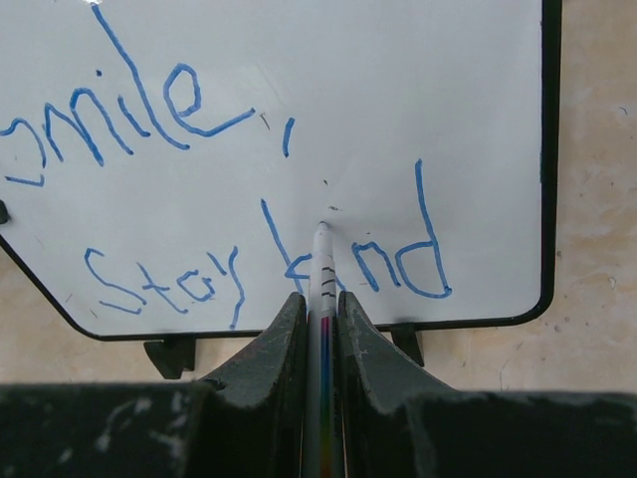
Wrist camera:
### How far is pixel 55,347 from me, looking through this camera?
~343 millimeters

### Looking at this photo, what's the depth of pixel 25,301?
~367 millimeters

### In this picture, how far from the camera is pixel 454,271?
~204 millimeters

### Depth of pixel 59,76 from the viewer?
~185 millimeters

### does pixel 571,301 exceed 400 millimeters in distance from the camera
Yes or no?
no

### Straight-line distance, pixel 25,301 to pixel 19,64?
~251 millimeters

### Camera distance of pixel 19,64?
~186 millimeters

